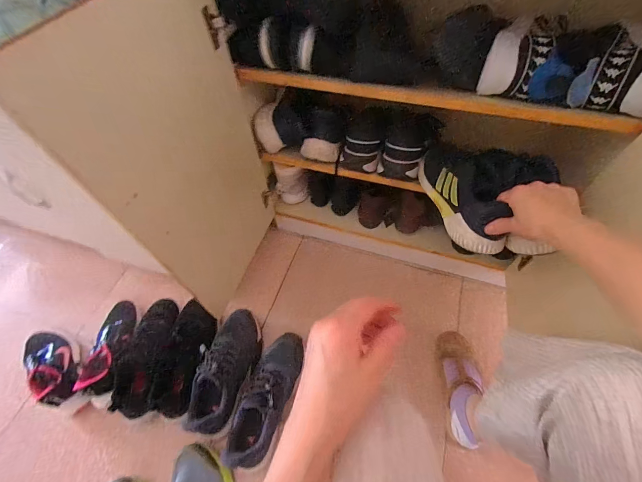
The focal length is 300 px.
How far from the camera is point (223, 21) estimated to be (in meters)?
0.53

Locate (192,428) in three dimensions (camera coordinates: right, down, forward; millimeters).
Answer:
(-274, 400, 646)

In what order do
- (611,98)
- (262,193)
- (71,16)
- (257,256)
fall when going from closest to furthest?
1. (71,16)
2. (611,98)
3. (262,193)
4. (257,256)

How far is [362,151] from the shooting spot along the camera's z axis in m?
0.69

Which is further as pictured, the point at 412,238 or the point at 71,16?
the point at 412,238

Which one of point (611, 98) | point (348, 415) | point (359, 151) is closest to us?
point (348, 415)

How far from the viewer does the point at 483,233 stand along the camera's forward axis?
0.50 meters

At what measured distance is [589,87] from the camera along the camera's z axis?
44.9cm

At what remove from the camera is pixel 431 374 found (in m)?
0.75

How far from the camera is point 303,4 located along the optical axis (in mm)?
504

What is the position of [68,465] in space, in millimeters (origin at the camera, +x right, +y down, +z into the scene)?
(-573, 510, 687)

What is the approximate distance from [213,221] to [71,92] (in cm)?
34.2

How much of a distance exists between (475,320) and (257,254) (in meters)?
0.66

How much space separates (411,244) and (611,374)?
24.65 inches

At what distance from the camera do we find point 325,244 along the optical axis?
1.01 m

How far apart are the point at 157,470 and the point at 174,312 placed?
1.194 feet

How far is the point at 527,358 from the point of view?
1.456 ft

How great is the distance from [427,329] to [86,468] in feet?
2.90

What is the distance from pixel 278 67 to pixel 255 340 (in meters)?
0.64

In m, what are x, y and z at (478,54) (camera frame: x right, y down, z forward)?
(0.259, -0.306, 0.497)

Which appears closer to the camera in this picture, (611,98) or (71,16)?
(71,16)

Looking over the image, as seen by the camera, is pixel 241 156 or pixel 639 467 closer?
pixel 639 467

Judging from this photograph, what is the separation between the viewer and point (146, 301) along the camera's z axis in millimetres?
967
